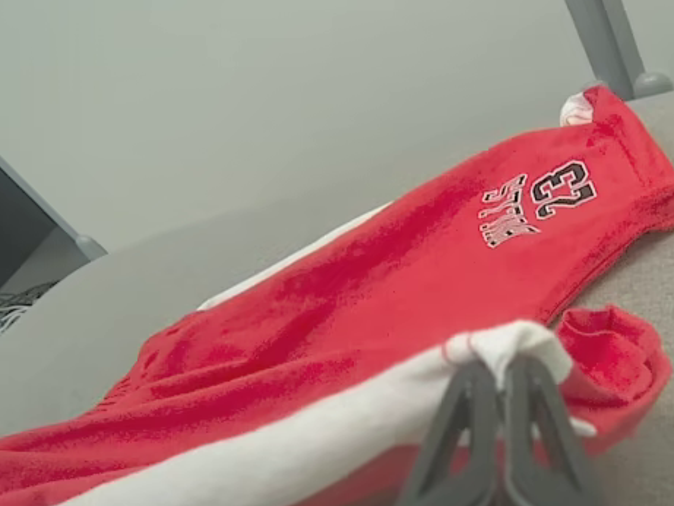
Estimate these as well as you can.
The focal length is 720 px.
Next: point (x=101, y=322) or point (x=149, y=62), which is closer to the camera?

point (x=101, y=322)

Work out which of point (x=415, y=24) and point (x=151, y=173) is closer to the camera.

point (x=415, y=24)

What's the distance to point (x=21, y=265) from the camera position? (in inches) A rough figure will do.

97 inches

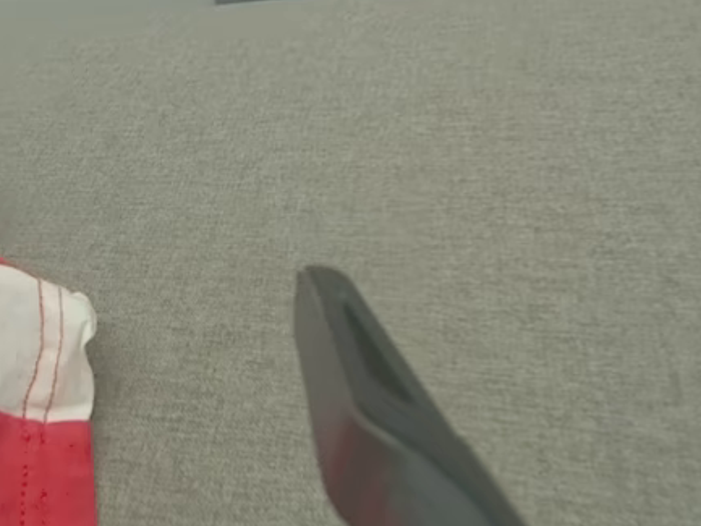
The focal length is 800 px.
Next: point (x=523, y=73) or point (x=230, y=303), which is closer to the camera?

point (x=230, y=303)

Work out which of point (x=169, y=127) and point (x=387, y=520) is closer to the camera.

point (x=387, y=520)

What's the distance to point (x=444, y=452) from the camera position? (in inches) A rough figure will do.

3 inches

